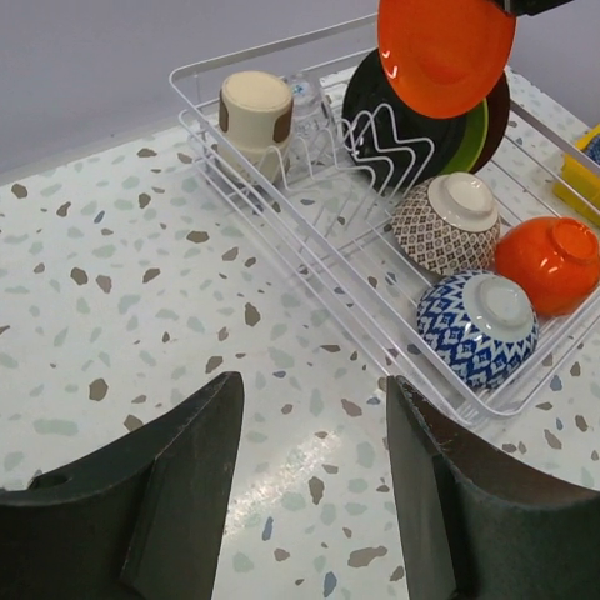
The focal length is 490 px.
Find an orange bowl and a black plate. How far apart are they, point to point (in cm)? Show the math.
Orange bowl: pixel (548, 255), depth ≈ 46.8 cm
Black plate: pixel (370, 90), depth ≈ 52.8 cm
Difference in the image plane ≈ 25.0 cm
Depth difference = 52.8 − 46.8 = 6.0 cm
Distance = √(difference in the image plane² + depth difference²) = √(25.0² + 6.0²) = 25.7 cm
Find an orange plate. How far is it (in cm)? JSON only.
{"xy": [445, 49], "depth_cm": 41.3}
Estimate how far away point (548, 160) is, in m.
0.673
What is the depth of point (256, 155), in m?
0.467
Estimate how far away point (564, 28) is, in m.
0.757
